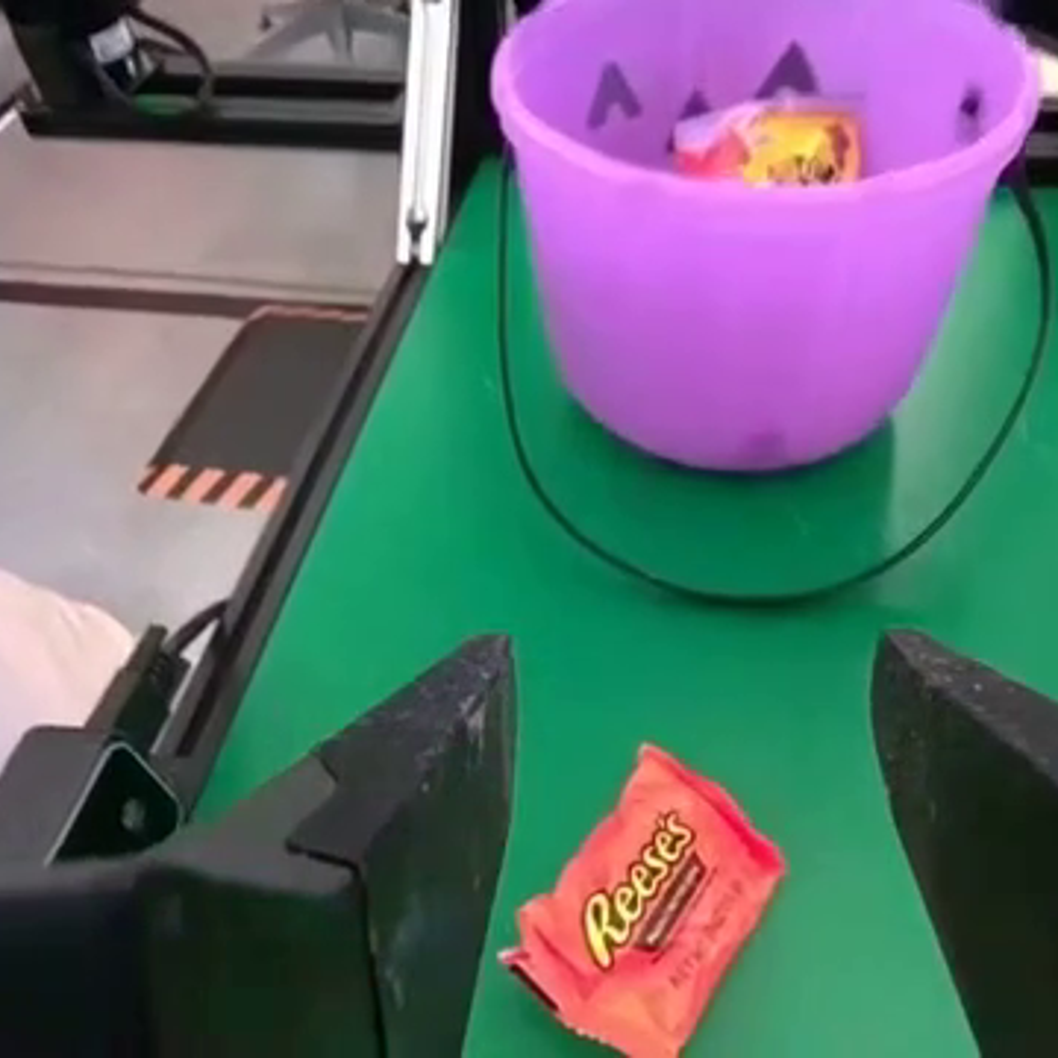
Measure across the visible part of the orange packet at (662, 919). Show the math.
Physical size ≈ 4.8 cm
Edges: (574, 860), (730, 965)
Apparent size = √((730 − 574)² + (965 − 860)²) = 188 px
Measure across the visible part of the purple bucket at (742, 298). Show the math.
Physical size ≈ 14.0 cm
Edges: (530, 235), (974, 235)
Apparent size = 974 − 530 = 444 px
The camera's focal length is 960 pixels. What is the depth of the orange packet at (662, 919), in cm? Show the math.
Distance = focal length × physical size ÷ apparent size = 960 × 4.8 ÷ 188 = 24.5 cm
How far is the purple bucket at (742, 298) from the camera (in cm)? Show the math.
Distance = focal length × physical size ÷ apparent size = 960 × 14.0 ÷ 444 = 30.3 cm
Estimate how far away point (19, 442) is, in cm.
159.0
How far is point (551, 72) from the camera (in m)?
0.352
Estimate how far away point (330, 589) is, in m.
0.342
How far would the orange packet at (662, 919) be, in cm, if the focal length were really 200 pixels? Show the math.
Distance = focal length × physical size ÷ apparent size = 200 × 4.8 ÷ 188 = 5.1 cm
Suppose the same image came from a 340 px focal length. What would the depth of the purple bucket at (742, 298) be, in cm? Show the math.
Distance = focal length × physical size ÷ apparent size = 340 × 14.0 ÷ 444 = 10.7 cm
